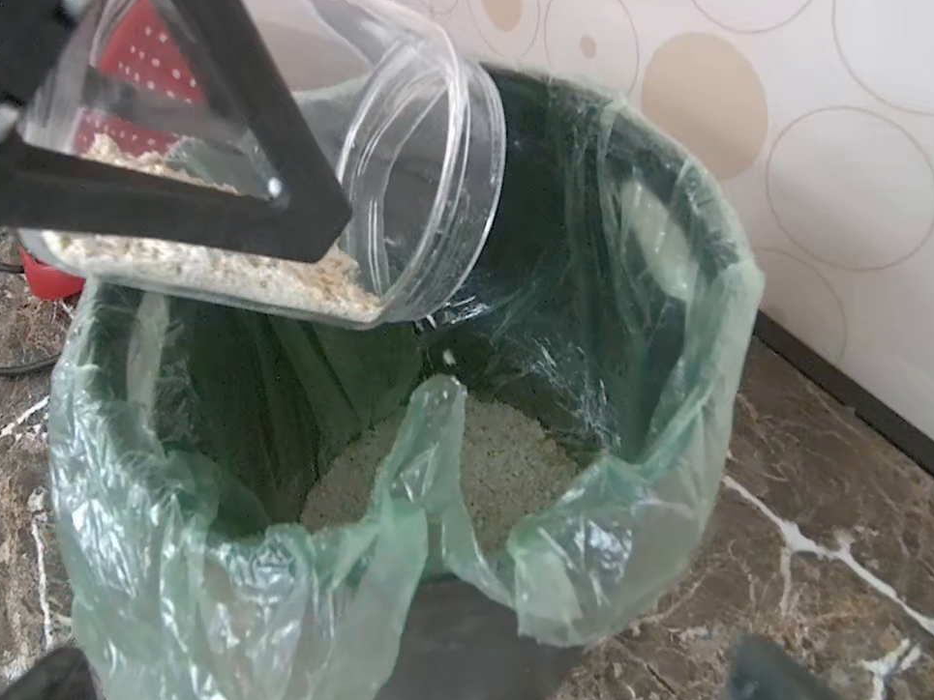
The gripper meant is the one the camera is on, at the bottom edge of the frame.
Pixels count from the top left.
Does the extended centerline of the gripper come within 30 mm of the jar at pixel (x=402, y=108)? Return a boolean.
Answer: false
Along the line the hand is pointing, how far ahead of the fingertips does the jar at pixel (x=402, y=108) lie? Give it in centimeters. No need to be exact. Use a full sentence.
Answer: Depth-wise, along the approach, the jar at pixel (x=402, y=108) lies in front of the fingers by 9 cm.
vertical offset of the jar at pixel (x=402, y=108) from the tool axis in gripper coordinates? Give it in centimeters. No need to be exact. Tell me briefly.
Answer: It's 6 cm up.
